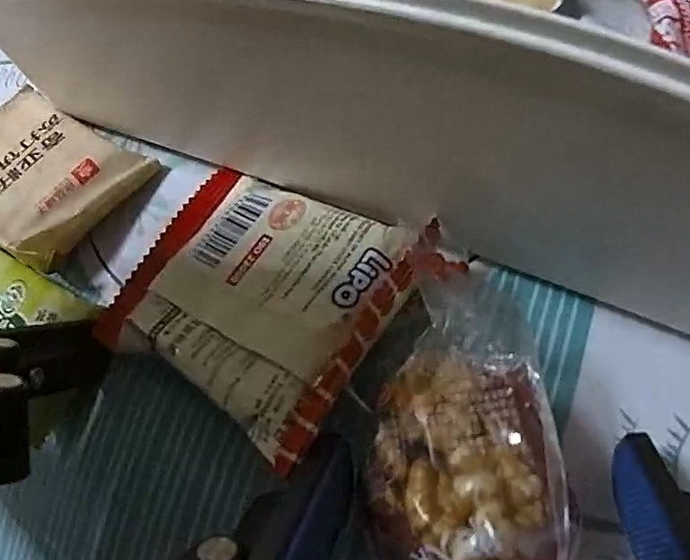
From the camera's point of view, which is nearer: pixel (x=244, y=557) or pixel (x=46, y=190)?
Pixel (x=244, y=557) is in front.

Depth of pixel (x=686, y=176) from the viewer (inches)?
Roughly 2.6 inches from the viewpoint.

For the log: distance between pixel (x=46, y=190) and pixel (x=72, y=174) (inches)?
About 0.4 inches.

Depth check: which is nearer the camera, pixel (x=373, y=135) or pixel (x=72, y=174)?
Pixel (x=373, y=135), I think.

